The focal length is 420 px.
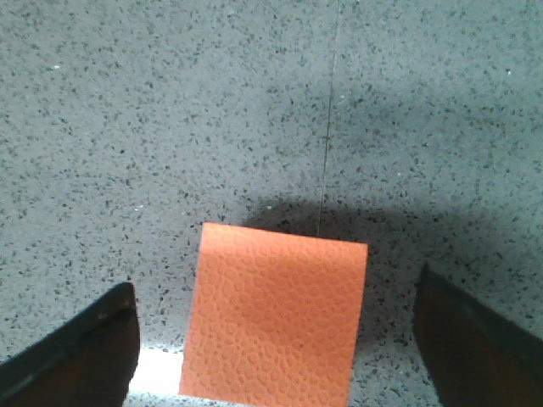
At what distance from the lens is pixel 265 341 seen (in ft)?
0.479

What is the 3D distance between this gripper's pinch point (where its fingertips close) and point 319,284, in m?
0.035

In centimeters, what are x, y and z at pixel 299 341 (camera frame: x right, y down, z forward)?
(1.0, 5.1, 14.5)

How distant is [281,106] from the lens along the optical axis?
0.741 ft

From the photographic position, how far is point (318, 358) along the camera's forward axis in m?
0.144

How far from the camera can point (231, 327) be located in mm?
148

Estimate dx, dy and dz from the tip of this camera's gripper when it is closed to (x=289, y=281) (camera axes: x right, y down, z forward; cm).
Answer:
(0.4, 0.0, 3.2)

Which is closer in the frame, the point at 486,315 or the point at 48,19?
the point at 486,315

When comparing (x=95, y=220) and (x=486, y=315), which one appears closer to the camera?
(x=486, y=315)

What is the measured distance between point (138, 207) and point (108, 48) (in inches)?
3.68

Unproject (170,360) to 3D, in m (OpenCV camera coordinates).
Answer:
(-0.048, 0.083, 0.208)

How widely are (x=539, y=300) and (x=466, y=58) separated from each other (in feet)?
0.416

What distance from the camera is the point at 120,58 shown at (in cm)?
23.7

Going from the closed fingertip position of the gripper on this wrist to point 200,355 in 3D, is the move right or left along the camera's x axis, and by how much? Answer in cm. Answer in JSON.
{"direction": "left", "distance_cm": 2.7}

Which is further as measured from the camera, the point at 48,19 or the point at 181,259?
the point at 48,19

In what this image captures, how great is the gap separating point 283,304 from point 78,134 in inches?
6.10

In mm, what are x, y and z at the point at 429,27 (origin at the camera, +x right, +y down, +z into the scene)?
(87, -90, 228)

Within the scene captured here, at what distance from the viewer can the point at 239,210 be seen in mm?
218

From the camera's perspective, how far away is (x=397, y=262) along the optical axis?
208 millimetres

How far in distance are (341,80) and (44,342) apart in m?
0.188

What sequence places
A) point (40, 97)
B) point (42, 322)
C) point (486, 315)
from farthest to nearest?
1. point (40, 97)
2. point (42, 322)
3. point (486, 315)

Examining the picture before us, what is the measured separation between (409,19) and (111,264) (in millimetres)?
206

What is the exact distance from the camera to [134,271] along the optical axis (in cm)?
21.6

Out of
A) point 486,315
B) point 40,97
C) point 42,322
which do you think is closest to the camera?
point 486,315

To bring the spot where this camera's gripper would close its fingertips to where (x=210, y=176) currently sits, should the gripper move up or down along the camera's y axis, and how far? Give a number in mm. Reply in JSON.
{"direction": "up", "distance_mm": 41}

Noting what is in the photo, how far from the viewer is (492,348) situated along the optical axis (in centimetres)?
7.9
